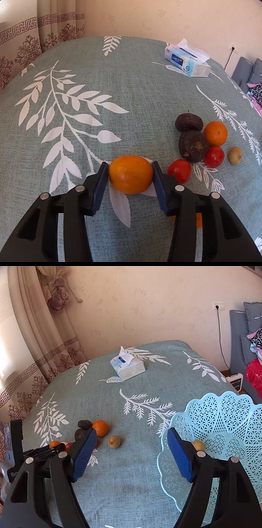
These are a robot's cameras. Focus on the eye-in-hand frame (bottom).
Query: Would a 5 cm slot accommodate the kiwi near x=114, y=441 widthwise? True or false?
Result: True
